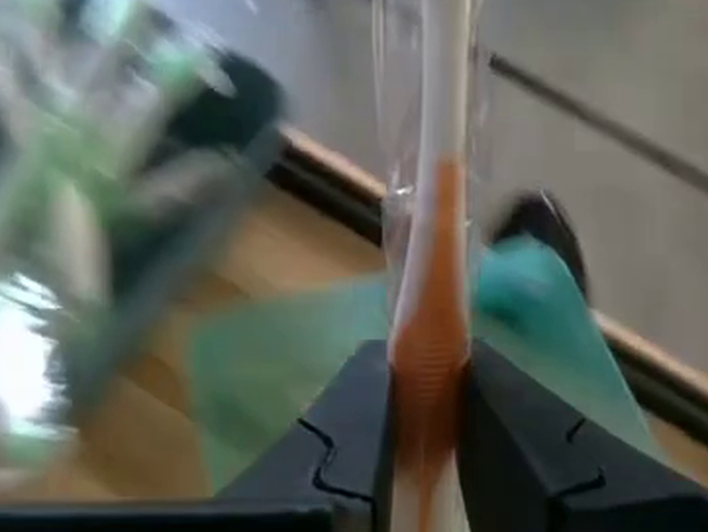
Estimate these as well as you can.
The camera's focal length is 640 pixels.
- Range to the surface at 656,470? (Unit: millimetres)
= 63
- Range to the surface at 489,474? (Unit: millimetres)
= 79
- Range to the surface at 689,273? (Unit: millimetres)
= 1566
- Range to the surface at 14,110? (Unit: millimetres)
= 304
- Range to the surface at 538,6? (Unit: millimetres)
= 2015
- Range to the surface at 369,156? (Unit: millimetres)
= 1527
